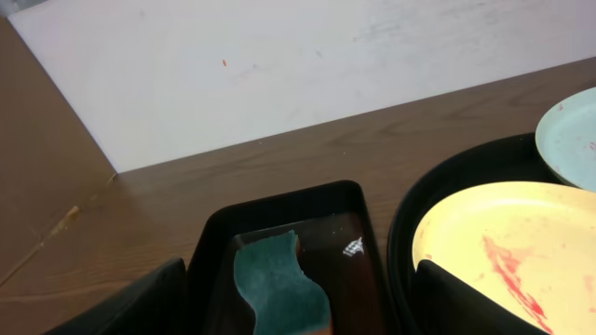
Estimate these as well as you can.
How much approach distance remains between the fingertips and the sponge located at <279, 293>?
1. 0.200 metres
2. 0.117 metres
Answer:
2.
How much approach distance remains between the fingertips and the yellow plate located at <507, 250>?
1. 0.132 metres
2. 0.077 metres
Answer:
1.
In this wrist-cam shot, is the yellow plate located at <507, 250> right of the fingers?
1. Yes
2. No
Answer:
1.
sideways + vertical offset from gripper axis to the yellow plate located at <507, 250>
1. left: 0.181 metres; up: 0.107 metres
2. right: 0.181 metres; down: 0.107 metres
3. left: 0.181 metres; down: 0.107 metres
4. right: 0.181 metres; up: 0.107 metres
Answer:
2.
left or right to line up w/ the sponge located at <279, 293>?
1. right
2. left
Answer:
2.
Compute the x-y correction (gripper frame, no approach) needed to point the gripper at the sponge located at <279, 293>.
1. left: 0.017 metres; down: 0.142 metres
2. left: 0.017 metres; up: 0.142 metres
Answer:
1.
